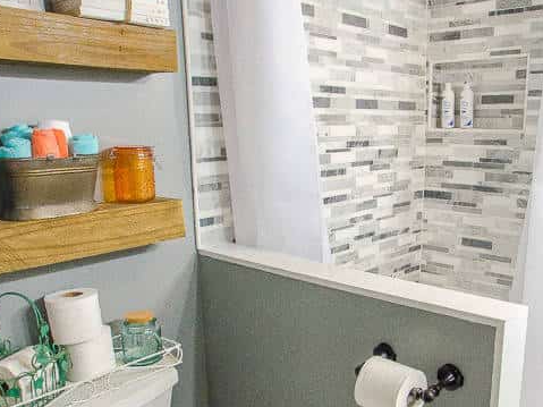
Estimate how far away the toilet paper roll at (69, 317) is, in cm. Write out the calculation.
Opposite edges: (68, 290), (77, 344)
Real size ≈ 12.4 cm
Apparent size = √((77 − 68)² + (344 − 290)²) = 55 px
Focal length ≈ 540 px
Depth = focal length × real size / apparent size = 540 × 12.4 / 55 = 121.7 cm
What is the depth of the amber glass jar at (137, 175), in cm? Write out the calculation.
Opposite edges: (134, 146), (134, 203)
Real size ≈ 14.0 cm
Apparent size = 203 − 146 = 57 px
Depth = focal length × real size / apparent size = 540 × 14.0 / 57 = 132.6 cm
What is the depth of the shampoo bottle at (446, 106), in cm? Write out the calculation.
Opposite edges: (448, 82), (447, 129)
Real size ≈ 20.3 cm
Apparent size = √((448 − 447)² + (129 − 82)²) = 47 px
Depth = focal length × real size / apparent size = 540 × 20.3 / 47 = 233.2 cm
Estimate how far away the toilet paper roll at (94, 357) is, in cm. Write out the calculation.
Opposite edges: (101, 324), (109, 373)
Real size ≈ 11.3 cm
Apparent size = √((109 − 101)² + (373 − 324)²) = 50 px
Depth = focal length × real size / apparent size = 540 × 11.3 / 50 = 122.0 cm
